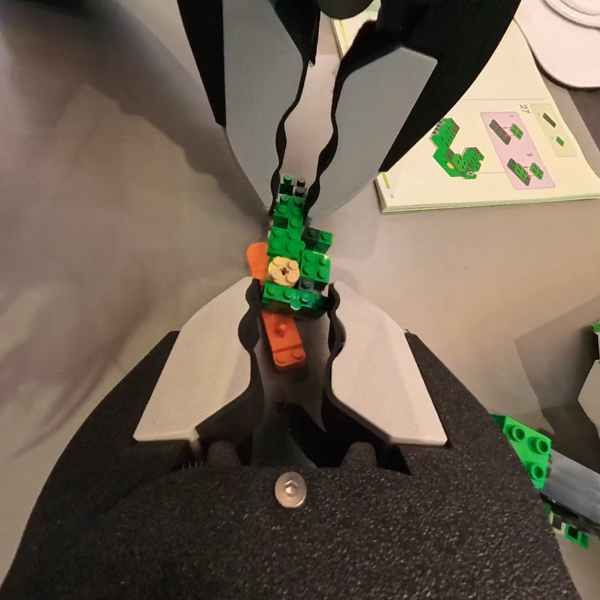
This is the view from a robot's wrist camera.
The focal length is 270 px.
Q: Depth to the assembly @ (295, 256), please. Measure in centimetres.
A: About 13.9 cm.
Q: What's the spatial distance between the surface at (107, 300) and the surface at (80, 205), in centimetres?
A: Roughly 6.1 cm in a straight line.
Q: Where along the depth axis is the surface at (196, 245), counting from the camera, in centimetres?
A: I'd say 15.6 cm.
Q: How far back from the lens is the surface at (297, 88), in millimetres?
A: Maybe 95 mm.
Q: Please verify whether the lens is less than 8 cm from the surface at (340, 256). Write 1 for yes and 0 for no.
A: 0
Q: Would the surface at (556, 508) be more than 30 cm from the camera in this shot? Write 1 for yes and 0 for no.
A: 0
